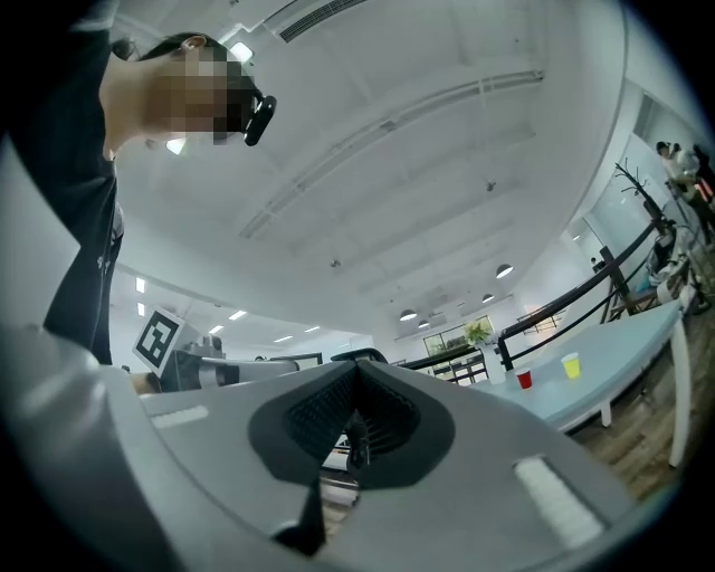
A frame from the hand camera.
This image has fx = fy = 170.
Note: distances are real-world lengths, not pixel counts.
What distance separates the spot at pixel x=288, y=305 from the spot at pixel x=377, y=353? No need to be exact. 3.1 metres.
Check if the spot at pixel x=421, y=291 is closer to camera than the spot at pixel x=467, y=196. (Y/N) N.
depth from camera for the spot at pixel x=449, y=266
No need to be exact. 5.2 metres.
